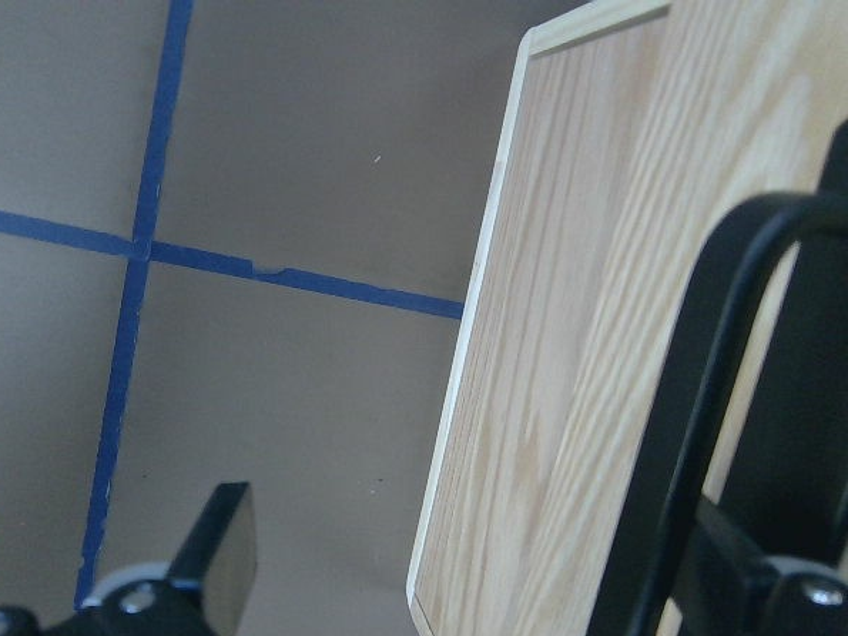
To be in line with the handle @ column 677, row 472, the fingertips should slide 4.1 cm right.
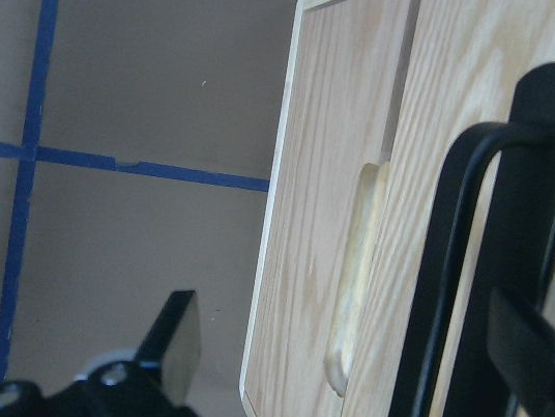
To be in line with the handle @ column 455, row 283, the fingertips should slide 3.3 cm right.
